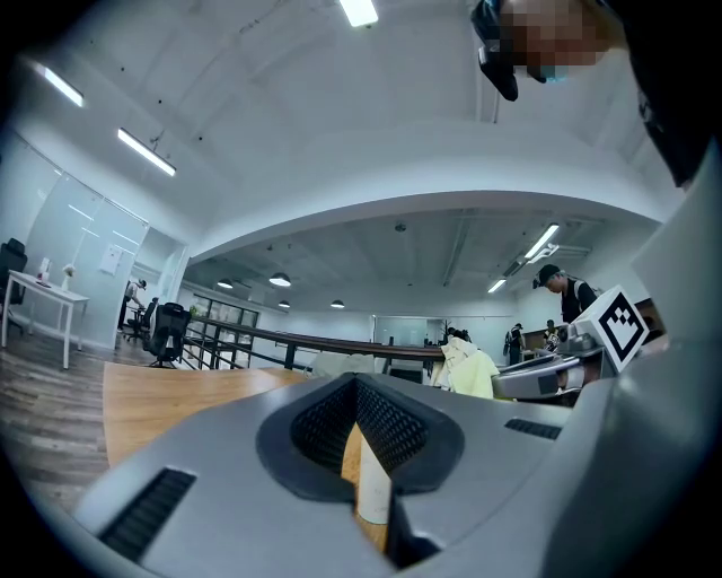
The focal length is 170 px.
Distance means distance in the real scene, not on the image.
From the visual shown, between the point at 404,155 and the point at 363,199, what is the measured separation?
72.1cm

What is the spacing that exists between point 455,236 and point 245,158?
4484 millimetres

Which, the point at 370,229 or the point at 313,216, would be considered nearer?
the point at 313,216

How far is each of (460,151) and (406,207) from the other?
0.858 m

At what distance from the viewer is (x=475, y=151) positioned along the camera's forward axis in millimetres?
1179

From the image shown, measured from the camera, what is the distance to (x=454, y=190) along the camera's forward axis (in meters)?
1.128

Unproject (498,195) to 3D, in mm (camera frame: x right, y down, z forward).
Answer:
(1131, -757, 1045)

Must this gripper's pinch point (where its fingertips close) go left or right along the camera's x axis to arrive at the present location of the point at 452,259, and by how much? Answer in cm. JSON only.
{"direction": "right", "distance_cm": 251.4}

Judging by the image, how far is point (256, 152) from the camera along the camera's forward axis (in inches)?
83.92

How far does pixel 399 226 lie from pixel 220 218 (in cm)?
335.3

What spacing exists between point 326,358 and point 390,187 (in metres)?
1.429

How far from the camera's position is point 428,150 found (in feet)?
4.503

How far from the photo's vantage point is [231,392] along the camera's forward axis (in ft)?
1.606

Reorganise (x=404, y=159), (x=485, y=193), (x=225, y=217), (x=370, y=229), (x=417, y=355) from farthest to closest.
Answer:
(x=370, y=229), (x=225, y=217), (x=404, y=159), (x=485, y=193), (x=417, y=355)

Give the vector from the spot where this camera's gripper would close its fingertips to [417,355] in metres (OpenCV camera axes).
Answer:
(0.334, 0.326, 0.803)

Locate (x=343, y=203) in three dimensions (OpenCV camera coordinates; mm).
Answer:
(-138, -792, 1473)

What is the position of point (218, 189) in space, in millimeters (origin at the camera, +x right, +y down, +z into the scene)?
(-2948, -2112, 2665)

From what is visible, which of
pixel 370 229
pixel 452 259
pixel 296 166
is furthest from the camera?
pixel 452 259

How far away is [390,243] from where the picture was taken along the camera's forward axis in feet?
13.290

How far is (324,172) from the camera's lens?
5.891ft

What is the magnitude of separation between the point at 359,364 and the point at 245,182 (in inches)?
148.57

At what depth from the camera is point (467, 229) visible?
10.189 feet

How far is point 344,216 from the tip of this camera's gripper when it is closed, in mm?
1649

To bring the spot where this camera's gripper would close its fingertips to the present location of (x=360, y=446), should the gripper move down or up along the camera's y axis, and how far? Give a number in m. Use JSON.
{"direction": "down", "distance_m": 0.329}

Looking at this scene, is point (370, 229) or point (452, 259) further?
point (452, 259)

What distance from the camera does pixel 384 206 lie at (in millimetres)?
1395

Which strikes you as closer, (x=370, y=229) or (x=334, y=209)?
(x=334, y=209)
